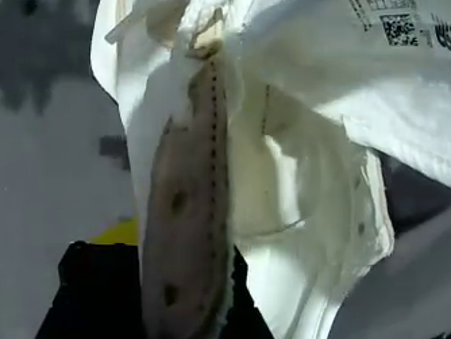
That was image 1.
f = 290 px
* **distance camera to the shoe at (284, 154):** 7.6 inches.
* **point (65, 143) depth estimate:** 8.3 inches.
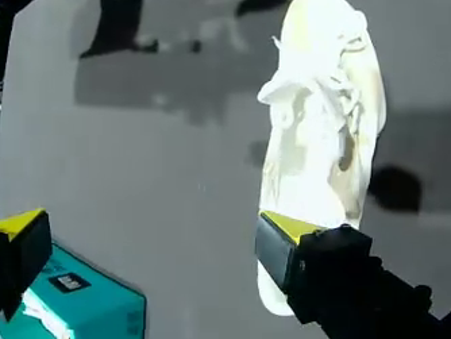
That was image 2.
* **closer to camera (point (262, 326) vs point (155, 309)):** Point (262, 326).
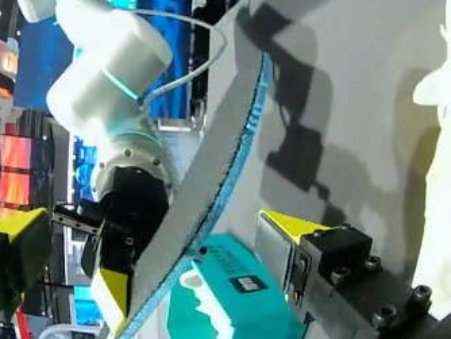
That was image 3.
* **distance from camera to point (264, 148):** 23.1 inches.
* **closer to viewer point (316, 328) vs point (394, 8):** Point (394, 8).
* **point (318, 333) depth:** 15.2 inches.
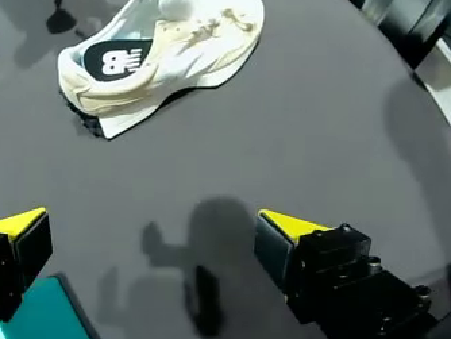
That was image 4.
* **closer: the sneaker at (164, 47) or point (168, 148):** The sneaker at (164, 47).
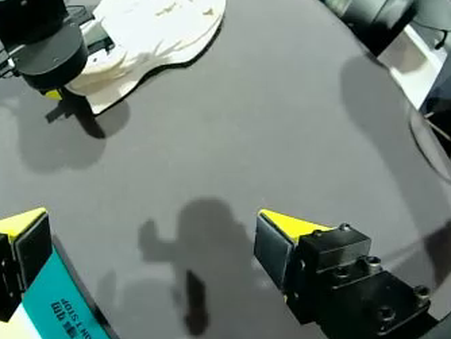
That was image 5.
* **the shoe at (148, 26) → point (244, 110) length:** 7.0 inches.
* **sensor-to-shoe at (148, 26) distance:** 13.4 inches.
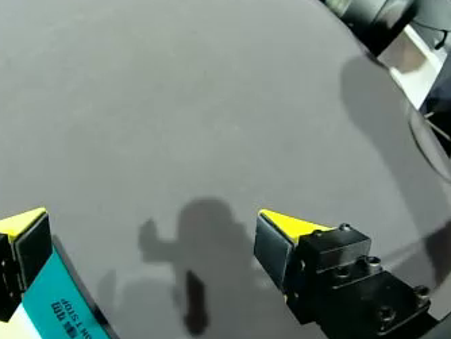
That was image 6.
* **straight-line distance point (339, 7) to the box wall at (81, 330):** 38.0 inches.
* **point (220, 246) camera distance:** 14.0 inches.
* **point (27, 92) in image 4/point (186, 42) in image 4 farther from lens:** Point (27, 92) in image 4.
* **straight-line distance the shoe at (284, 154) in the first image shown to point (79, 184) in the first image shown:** 6.5 inches.
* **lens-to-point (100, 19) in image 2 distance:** 16.6 inches.
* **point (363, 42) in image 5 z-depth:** 32.9 inches.
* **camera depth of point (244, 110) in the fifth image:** 15.9 inches.
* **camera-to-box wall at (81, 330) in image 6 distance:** 9.8 inches.
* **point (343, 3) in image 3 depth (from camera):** 13.5 inches.
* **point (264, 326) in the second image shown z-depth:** 12.9 inches.
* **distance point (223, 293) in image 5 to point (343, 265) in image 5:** 11.5 inches.
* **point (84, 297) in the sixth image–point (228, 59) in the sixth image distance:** 15.7 inches.
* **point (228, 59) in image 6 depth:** 16.5 inches.
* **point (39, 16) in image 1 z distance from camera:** 7.4 inches.
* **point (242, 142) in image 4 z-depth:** 13.6 inches.
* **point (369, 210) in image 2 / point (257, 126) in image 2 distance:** 6.2 inches.
